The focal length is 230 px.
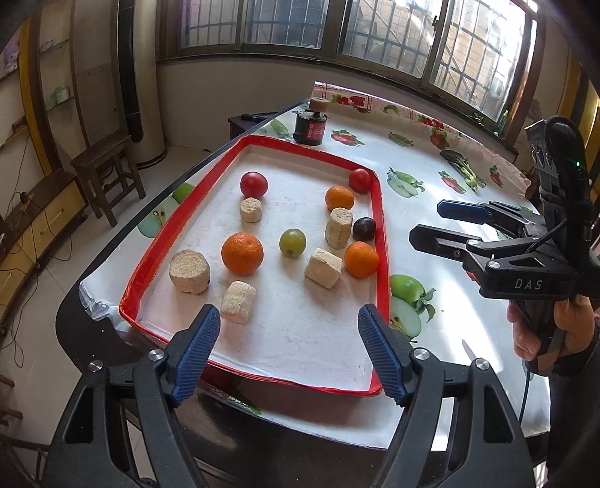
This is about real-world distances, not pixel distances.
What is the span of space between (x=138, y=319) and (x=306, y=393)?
148mm

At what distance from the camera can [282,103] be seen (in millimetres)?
1349

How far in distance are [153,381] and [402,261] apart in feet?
0.86

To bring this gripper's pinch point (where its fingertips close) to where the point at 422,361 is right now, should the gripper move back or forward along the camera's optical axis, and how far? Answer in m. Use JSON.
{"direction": "back", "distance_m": 0.064}

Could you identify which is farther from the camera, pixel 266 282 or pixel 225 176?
pixel 225 176

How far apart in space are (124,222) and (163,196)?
4.231ft

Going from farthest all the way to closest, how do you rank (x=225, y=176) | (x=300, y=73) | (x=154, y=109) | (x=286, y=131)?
(x=154, y=109)
(x=300, y=73)
(x=286, y=131)
(x=225, y=176)

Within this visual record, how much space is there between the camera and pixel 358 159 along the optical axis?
0.40m

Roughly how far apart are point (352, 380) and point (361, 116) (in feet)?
2.17

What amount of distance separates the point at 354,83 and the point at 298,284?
140.8 cm

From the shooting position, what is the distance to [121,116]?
48.65 inches

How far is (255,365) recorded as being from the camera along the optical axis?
0.520ft

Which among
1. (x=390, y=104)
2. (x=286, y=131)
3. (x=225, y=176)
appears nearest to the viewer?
(x=225, y=176)

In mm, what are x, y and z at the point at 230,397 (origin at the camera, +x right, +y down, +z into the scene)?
(-37, 97, 122)

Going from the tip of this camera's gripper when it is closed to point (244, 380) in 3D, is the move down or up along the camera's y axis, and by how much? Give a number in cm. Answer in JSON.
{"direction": "down", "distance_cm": 6.3}

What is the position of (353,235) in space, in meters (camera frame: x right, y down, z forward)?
(0.075, -0.013, 0.262)

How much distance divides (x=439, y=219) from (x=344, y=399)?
31.2 centimetres

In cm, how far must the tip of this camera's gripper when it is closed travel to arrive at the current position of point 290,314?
6.3

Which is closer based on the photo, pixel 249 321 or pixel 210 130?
pixel 249 321

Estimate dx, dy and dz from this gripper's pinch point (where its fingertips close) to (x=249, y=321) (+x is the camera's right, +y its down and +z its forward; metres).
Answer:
(-0.031, 0.026, 0.050)

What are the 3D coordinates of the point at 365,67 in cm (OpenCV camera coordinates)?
(48.7, -112.2, 107.4)

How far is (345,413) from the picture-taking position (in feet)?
0.46

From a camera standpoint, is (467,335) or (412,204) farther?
(412,204)

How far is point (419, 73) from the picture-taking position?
3.244 ft

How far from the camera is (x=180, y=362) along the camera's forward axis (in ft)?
0.23

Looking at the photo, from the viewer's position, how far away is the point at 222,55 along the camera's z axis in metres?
1.17

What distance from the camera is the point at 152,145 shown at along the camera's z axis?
1.55m
